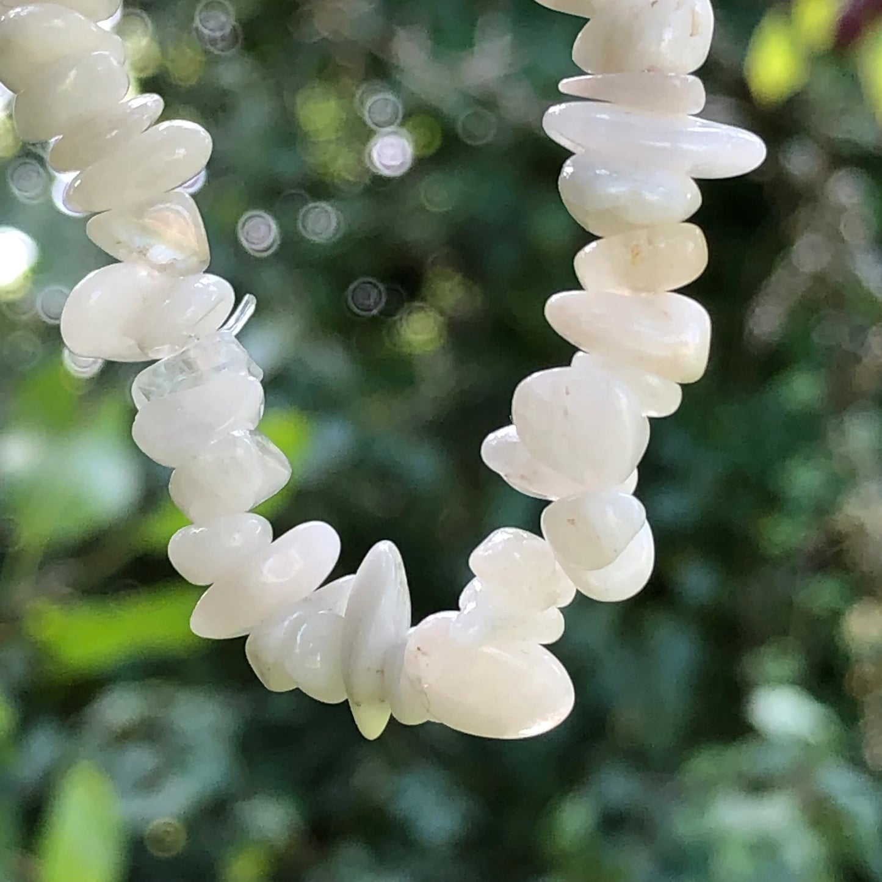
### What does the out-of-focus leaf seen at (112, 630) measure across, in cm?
1.7 centimetres

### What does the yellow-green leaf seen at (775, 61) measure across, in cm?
1.7 centimetres

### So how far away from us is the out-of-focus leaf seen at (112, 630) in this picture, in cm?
41.6 centimetres

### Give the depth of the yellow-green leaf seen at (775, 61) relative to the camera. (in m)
0.427 metres

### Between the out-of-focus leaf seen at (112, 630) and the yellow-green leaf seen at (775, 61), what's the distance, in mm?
227 millimetres

